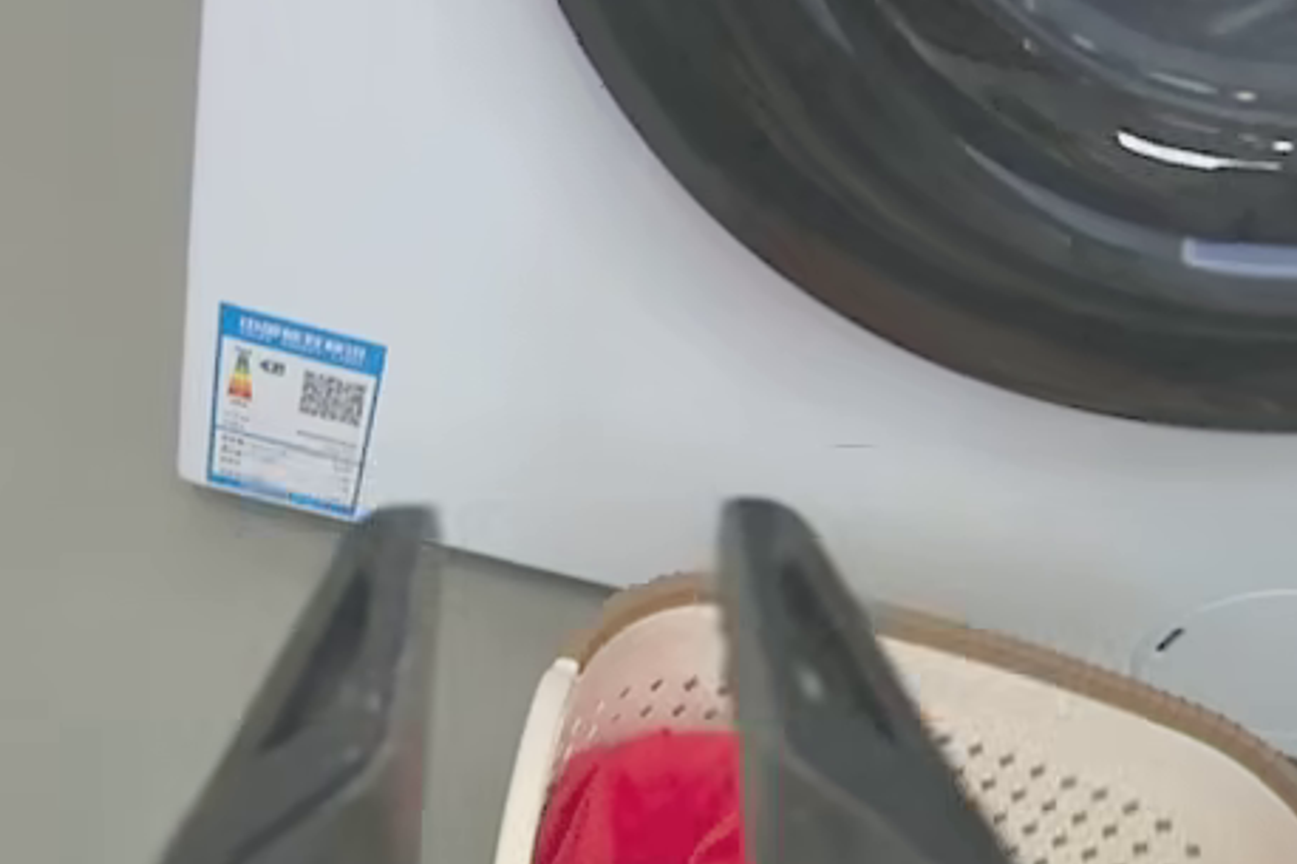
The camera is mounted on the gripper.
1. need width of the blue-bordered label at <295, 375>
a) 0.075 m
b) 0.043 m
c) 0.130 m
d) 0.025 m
a
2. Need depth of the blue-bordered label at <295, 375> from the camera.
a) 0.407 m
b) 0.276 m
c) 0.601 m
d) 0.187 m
c
